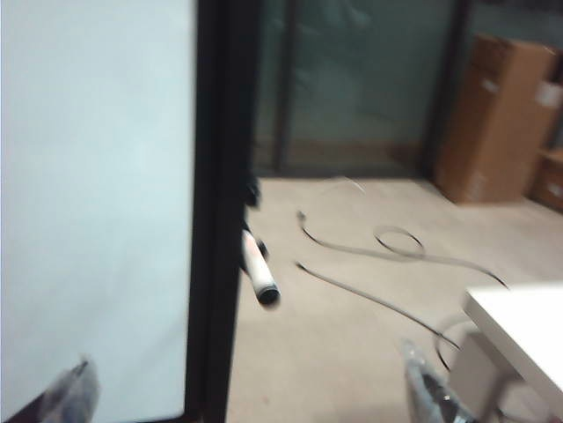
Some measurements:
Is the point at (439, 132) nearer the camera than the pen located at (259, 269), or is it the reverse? The pen located at (259, 269).
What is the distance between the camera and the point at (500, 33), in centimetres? 256.9 cm.
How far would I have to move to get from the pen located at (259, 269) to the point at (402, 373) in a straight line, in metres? 1.187 m.
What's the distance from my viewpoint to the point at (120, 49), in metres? 0.223 m.
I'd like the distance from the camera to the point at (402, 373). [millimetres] 1291 mm.
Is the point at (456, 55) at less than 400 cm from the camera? Yes.
